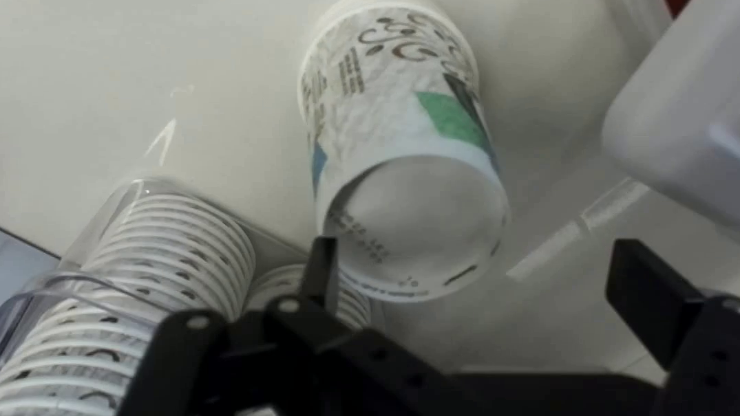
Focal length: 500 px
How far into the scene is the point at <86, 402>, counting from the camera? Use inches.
I'd estimate 7.3 inches.
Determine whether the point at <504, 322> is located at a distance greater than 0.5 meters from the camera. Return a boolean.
false
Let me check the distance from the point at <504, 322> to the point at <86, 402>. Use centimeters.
roughly 29.2 centimeters
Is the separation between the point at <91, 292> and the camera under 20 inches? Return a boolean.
true
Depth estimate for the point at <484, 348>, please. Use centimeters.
Roughly 40.7 centimeters.
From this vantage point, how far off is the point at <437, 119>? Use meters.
Around 0.175 meters.
